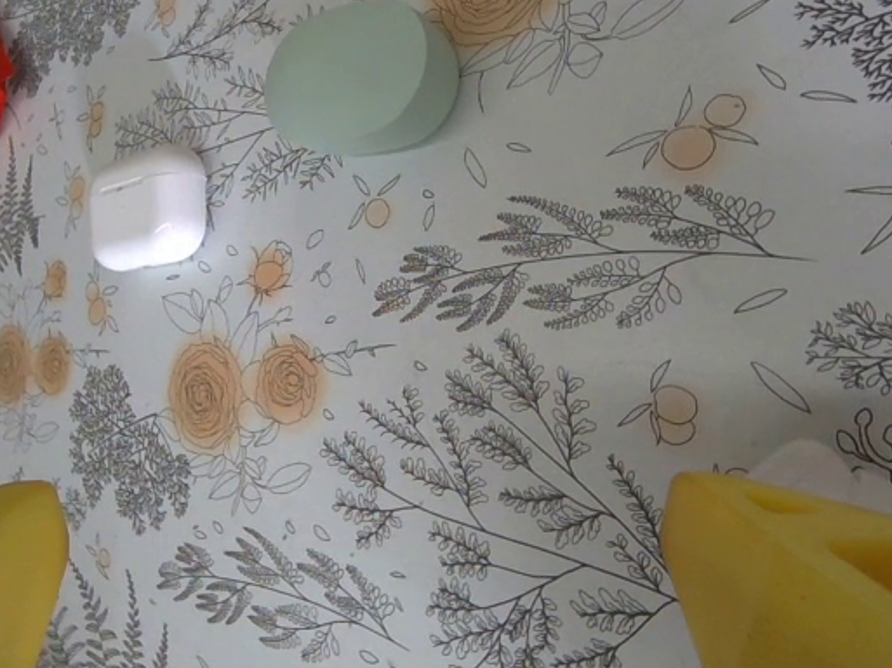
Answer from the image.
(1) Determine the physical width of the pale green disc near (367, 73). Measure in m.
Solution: 0.061 m wide.
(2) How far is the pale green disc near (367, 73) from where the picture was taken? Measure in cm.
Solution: Estimated at 18.9 cm.
